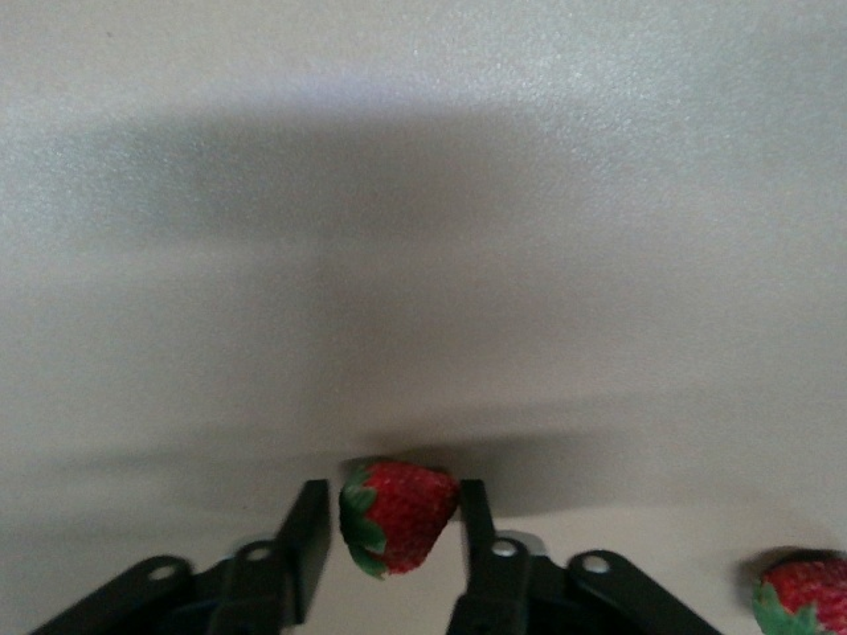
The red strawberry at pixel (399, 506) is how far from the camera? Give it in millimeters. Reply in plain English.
From the lens, the red strawberry at pixel (399, 506) is about 141 millimeters away.
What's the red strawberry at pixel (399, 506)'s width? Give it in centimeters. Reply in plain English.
The span of the red strawberry at pixel (399, 506) from edge to edge is 3.0 centimeters.
